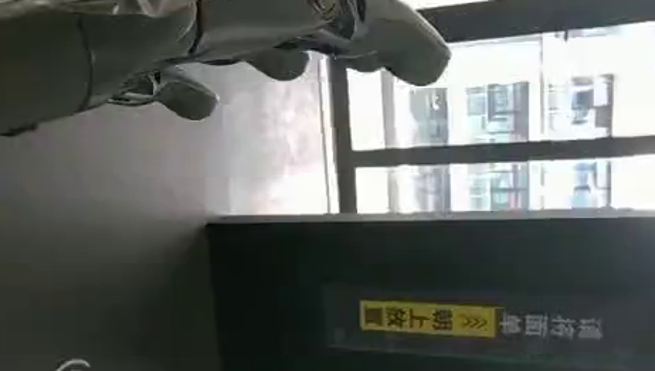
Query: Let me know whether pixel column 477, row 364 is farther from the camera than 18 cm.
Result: yes
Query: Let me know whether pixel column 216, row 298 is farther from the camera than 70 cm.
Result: no
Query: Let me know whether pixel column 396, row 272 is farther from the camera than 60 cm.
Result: no
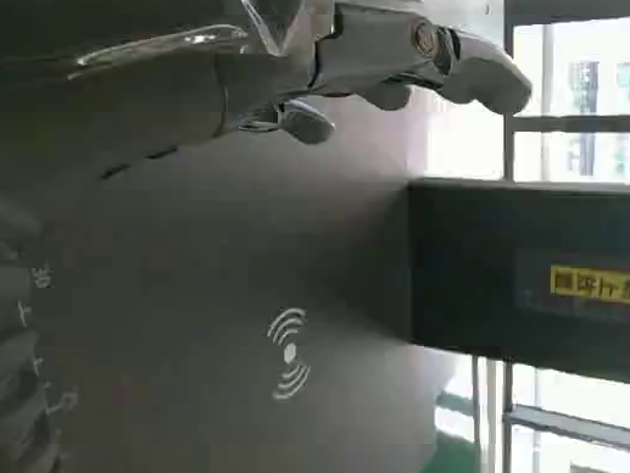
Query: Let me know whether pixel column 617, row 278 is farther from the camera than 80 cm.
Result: no
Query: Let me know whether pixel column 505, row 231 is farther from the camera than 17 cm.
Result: yes
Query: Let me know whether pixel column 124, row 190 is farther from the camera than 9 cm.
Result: yes
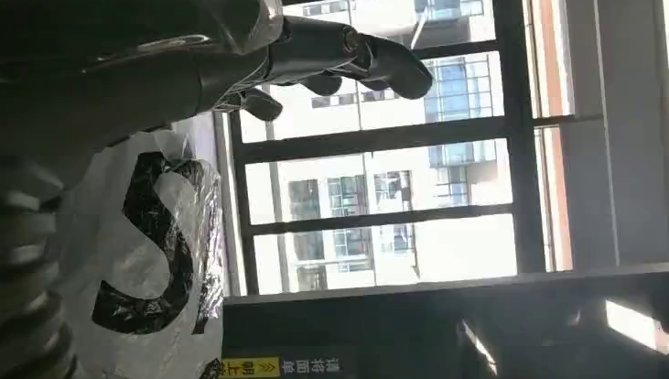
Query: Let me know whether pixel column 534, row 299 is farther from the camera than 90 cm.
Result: no
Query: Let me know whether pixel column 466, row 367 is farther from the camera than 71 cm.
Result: no
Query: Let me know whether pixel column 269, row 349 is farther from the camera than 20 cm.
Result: yes
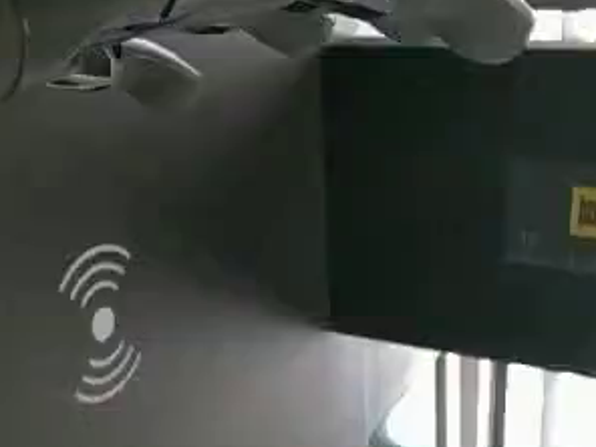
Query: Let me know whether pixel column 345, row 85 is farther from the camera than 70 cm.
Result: no
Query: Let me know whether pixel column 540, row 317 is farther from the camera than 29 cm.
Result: yes
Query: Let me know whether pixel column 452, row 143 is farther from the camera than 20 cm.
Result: yes
